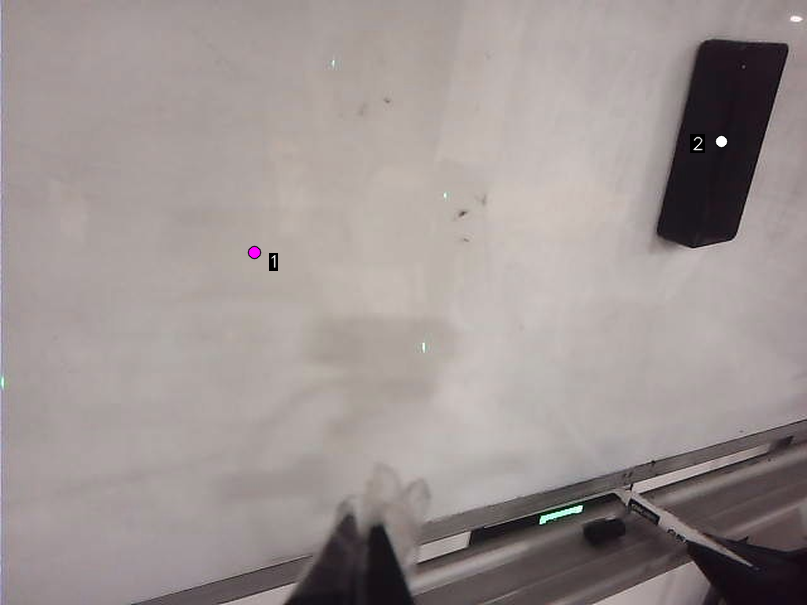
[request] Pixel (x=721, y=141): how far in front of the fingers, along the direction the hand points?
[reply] 0.207 m.
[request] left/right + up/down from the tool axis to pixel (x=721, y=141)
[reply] Right: 0.197 m, then up: 0.106 m.
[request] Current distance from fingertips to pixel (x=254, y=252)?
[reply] 0.129 m.
